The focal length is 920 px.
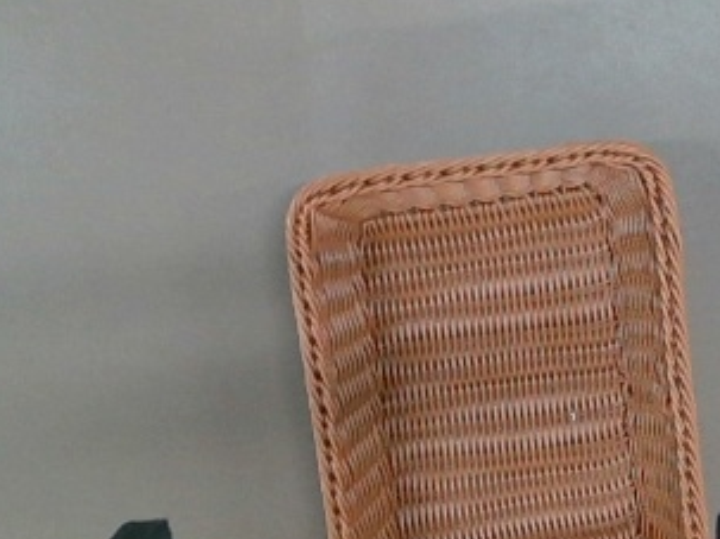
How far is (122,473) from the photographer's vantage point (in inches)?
27.72

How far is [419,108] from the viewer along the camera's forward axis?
0.624 m

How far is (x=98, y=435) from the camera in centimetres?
70.2

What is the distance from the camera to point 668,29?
58.6 centimetres

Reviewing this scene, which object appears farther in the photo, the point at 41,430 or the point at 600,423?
the point at 41,430

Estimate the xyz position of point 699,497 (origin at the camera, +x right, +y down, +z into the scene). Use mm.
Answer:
(219, 148, 577)

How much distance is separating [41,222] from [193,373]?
150 millimetres

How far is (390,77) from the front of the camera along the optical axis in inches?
24.58

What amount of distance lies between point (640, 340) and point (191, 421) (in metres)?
0.322

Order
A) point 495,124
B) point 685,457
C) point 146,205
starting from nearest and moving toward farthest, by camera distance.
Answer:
point 685,457 < point 495,124 < point 146,205

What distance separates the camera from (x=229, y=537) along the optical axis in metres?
0.699

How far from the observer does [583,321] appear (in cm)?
62.8

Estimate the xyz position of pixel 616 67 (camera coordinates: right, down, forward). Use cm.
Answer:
(17.3, -13.6, 59.6)

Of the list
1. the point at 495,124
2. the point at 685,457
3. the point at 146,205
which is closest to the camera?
the point at 685,457

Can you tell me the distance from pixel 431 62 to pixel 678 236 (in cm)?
20.3

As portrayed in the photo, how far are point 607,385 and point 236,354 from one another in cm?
26.1

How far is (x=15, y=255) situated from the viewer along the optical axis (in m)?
0.691

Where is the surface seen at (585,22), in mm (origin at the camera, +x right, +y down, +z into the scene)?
(151, -166, 595)

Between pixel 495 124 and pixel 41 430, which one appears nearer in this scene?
pixel 495 124

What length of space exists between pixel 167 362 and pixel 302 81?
0.724 feet

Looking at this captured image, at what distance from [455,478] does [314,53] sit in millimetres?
313

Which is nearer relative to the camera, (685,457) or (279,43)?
(685,457)

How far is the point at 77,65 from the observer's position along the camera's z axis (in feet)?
2.165
